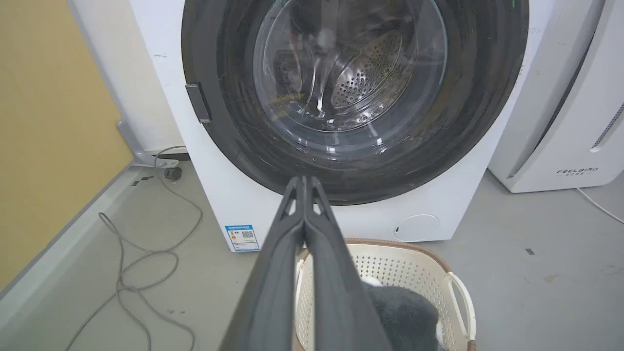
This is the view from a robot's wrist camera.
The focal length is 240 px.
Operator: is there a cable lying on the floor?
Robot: yes, there is
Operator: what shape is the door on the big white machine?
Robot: the door is round.
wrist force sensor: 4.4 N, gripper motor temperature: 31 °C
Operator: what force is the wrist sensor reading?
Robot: the wrist force sensor reads 4.4 N.
Operator: Judge whether the perforated drum at (370, 73) lies more than 29 cm away from the camera.
Robot: yes
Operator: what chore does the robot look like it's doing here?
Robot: doing laundry
